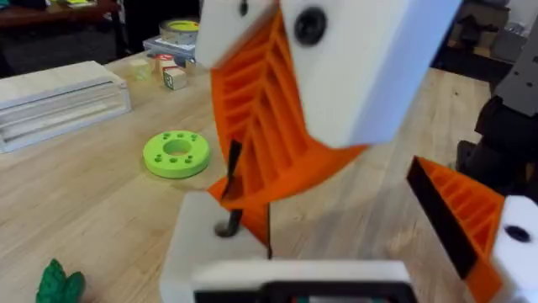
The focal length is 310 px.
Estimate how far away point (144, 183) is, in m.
0.386
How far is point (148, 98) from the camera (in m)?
0.557
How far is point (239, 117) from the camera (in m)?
0.153
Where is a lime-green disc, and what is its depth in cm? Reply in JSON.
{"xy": [176, 150], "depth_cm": 43.9}
